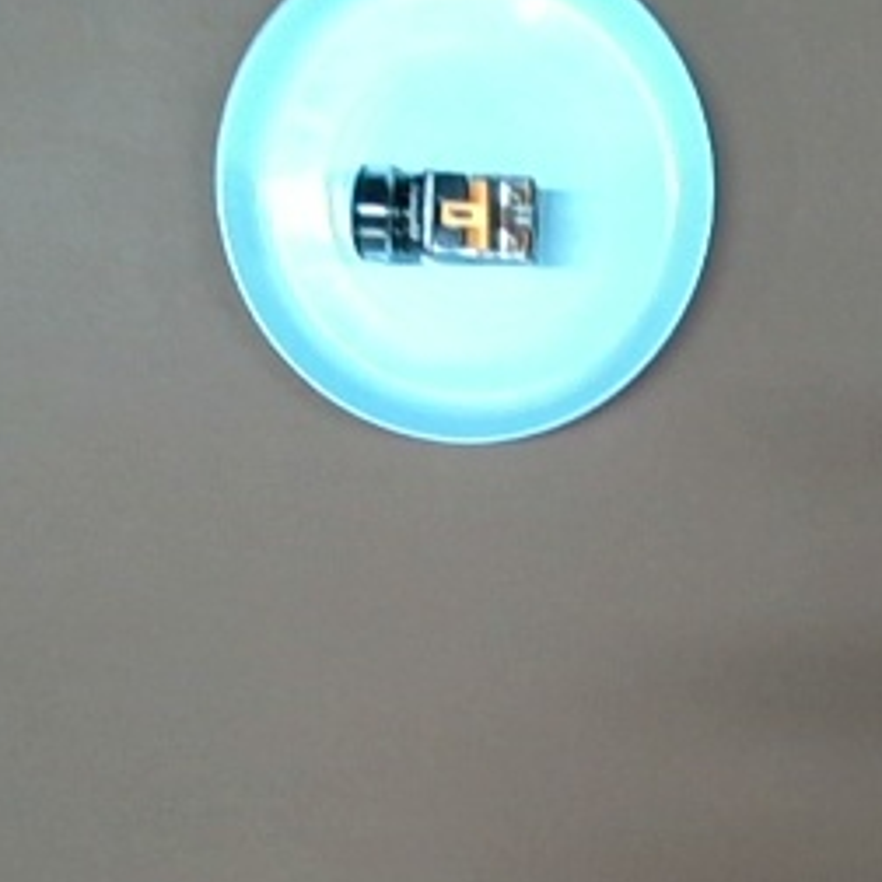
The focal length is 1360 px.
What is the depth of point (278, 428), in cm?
54.1
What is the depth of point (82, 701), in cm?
56.7
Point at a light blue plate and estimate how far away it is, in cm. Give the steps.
Position in the image: (488, 50)
Edges: (218, 183), (712, 183)
Size in pixels = 712 - 218 = 494 px
True size: about 18.5 cm
Depth = focal length * true size / size in pixels = 1360 * 18.5 / 494 = 50.9 cm
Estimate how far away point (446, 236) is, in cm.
48.7
